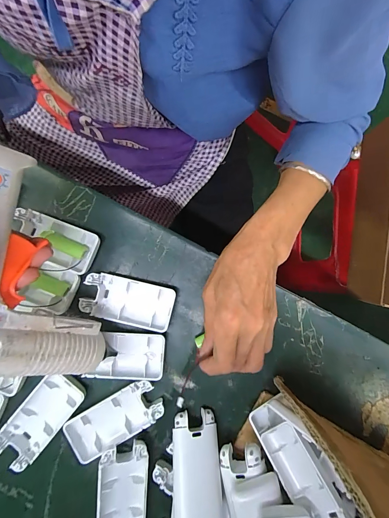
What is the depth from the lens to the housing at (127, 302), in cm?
29.7
